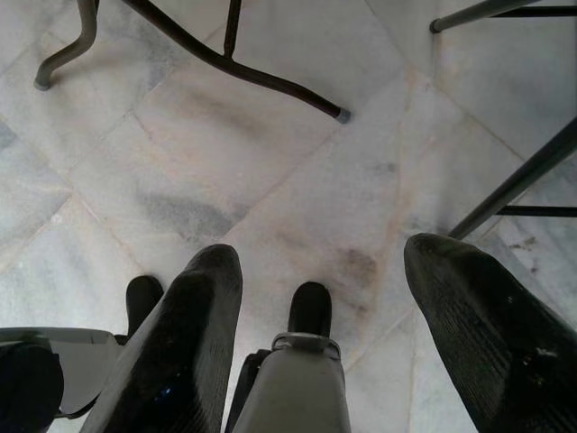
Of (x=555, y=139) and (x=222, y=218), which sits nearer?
(x=555, y=139)

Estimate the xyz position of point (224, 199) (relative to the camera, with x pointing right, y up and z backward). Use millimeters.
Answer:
(-119, 27, -684)

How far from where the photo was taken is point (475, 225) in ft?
1.665

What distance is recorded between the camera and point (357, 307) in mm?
640

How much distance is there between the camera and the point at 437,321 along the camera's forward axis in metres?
0.084

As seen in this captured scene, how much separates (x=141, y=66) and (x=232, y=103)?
0.699ft

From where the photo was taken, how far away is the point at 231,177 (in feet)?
2.261

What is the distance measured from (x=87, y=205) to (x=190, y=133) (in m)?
0.245

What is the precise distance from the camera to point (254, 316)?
0.652 metres

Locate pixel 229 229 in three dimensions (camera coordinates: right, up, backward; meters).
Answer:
(-0.109, -0.028, -0.676)

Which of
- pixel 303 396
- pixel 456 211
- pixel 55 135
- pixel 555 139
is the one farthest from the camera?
pixel 55 135

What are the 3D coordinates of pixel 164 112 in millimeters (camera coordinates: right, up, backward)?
(-246, 203, -722)

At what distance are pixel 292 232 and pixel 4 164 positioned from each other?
0.608 m

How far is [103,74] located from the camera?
749 millimetres

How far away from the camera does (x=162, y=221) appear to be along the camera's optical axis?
68.9cm

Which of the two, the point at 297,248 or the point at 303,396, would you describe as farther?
the point at 297,248

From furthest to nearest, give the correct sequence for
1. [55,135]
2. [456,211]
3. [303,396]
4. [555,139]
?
[55,135] > [456,211] > [555,139] > [303,396]

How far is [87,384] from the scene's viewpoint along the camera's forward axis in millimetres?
405

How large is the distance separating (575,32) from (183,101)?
2.464ft

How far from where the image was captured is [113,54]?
2.470 ft

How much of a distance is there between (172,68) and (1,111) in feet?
1.240

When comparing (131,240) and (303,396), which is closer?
(303,396)

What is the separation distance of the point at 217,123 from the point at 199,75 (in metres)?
0.110
